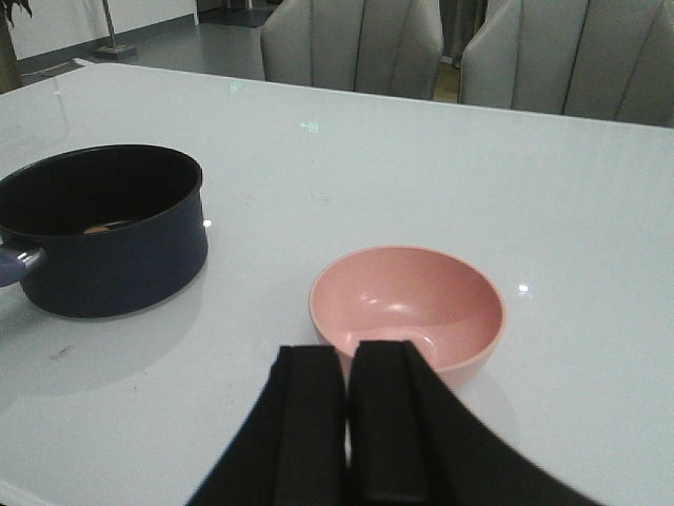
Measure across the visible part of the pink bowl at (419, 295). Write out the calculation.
True size: about 13.0 cm
Opposite edges: (310, 299), (503, 326)
Size in the image = sqrt((503 - 310)^2 + (326 - 299)^2) = 195 px
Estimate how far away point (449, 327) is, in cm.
39.3
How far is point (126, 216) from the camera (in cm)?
54.1
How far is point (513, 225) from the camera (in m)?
0.55
